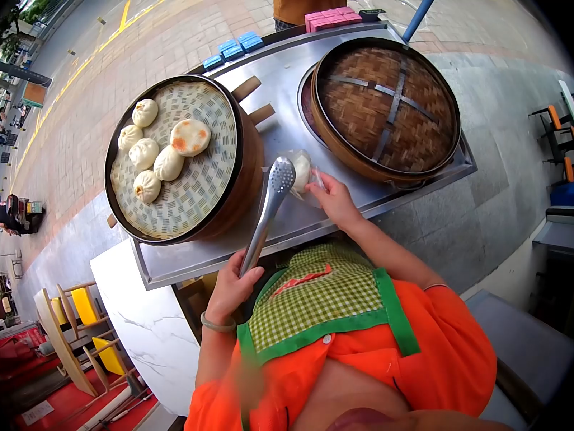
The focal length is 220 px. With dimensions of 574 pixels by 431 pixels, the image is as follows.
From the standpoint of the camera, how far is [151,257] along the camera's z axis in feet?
2.149

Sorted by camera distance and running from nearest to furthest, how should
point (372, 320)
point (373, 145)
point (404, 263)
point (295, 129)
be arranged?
point (372, 320)
point (404, 263)
point (373, 145)
point (295, 129)

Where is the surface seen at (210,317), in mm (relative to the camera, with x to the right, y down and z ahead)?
(-135, 185, 352)

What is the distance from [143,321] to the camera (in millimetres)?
821

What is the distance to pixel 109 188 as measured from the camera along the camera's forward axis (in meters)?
0.471

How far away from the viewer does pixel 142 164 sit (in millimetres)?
460

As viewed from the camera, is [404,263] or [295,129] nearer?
[404,263]

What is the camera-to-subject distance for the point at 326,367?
0.194m

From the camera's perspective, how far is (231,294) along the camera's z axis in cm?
35.8

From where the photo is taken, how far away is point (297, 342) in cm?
22.9

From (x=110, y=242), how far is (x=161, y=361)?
140.1 centimetres

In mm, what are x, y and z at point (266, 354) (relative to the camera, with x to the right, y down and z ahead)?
(-23, 169, 229)

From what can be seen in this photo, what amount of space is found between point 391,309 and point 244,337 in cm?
20.2

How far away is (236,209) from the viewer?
52.0 centimetres

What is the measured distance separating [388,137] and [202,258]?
63.6 cm

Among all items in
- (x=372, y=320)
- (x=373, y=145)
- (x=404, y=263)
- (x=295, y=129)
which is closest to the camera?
(x=372, y=320)

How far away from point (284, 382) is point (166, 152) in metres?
0.487

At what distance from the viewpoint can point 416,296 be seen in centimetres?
25.6

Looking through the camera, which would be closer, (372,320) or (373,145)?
(372,320)

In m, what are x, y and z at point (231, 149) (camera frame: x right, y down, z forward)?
(-0.120, -0.143, 0.456)

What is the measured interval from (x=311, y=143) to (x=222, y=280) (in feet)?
1.432

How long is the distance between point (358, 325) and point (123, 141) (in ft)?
2.160
